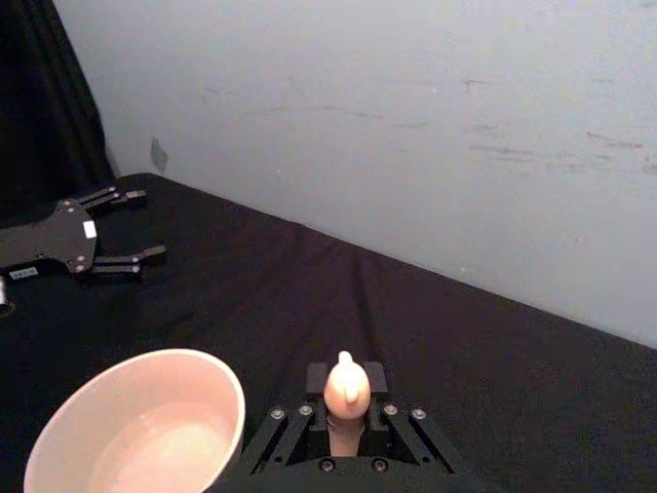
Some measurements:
closest to lens, point (23, 149) or the handle at (347, 429) ... the handle at (347, 429)
point (309, 248) depth estimate ... 54.8 cm
the handle at (347, 429) / point (17, 156) distance ... 96.9 cm
point (17, 156) vs point (238, 29) farther ... point (17, 156)
